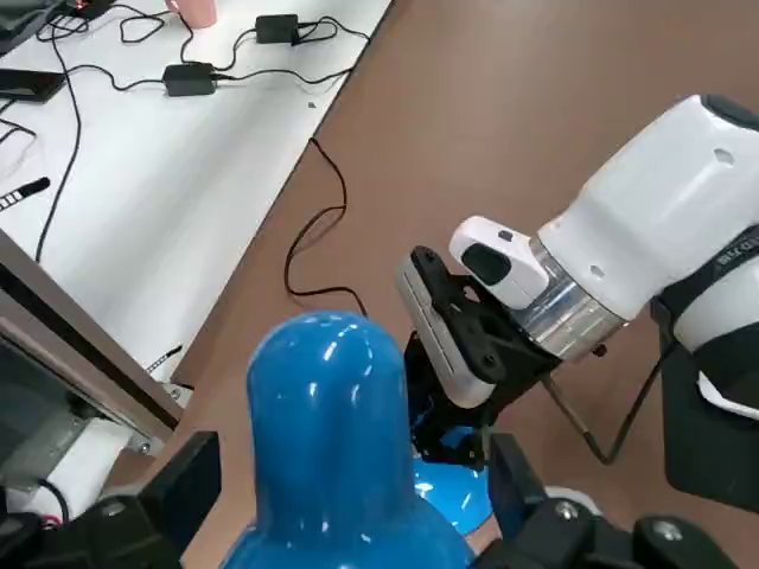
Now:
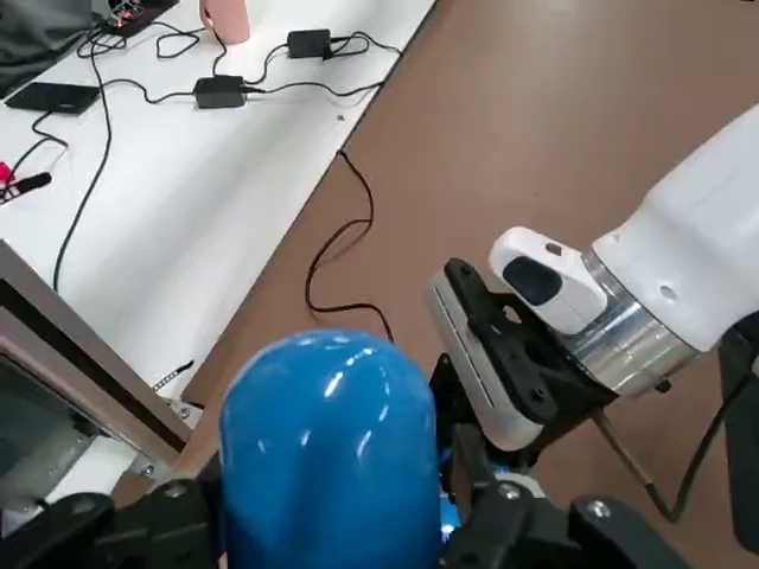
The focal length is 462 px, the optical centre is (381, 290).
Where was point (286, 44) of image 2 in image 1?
[254, 29]
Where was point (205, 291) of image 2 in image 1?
[187, 278]
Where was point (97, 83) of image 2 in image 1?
[62, 69]
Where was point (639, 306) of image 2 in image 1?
[575, 284]
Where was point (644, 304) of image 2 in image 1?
[579, 282]
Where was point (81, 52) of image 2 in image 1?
[41, 36]
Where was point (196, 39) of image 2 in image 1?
[161, 23]
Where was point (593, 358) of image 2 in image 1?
[540, 330]
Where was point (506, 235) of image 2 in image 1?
[465, 224]
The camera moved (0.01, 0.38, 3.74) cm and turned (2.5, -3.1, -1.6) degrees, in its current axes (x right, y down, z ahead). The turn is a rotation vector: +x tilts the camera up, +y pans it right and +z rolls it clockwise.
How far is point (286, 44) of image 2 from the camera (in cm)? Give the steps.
Same point in image 1: (254, 29)
Lens distortion: small
Corrected for the turn = (254, 29) rotated by (-2.5, 3.1, 1.6) degrees = (290, 55)
Shift in y = 55 - 44 = 11 px
Pixels from centre = 55 - 290 = -235 px
Depth = (focal length · move down - pixels from centre · move ahead) / shift = (462 · 0.38 - (-235) · 3.74) / 11 = (175.56 - (-878.9)) / 11 = 1054.46 / 11 = 95.9 cm
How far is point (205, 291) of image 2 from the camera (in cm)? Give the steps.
Same point in image 1: (187, 278)
Lens distortion: small
Corrected for the turn = (187, 278) rotated by (-2.5, 3.1, 1.6) degrees = (216, 293)
Shift in x = 216 - 205 = 11 px
Pixels from centre = 216 - 381 = -165 px
Depth = (focal length · move right - pixels from centre · move ahead) / shift = (462 · 0.01 - (-165) · 3.74) / 11 = (4.62 - (-617.1)) / 11 = 621.72 / 11 = 56.5 cm
